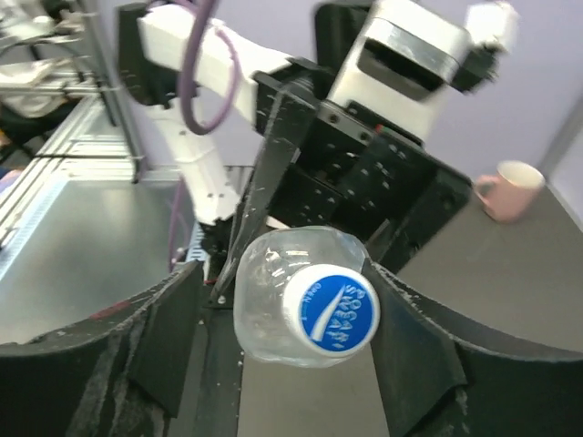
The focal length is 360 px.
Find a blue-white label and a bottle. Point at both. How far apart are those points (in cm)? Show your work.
Blue-white label: at (337, 309), depth ≈ 11.4 cm
Bottle: at (306, 311), depth ≈ 11.4 cm
Gap across the image ≈ 1.0 cm
Depth gap = 11.4 - 11.4 = 0.0 cm
Straight-line distance = √(gap across the image² + depth gap²) = √(1.0² + 0.0²) = 1.0 cm
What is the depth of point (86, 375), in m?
0.063
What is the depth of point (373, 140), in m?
0.193
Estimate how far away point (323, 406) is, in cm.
51.8
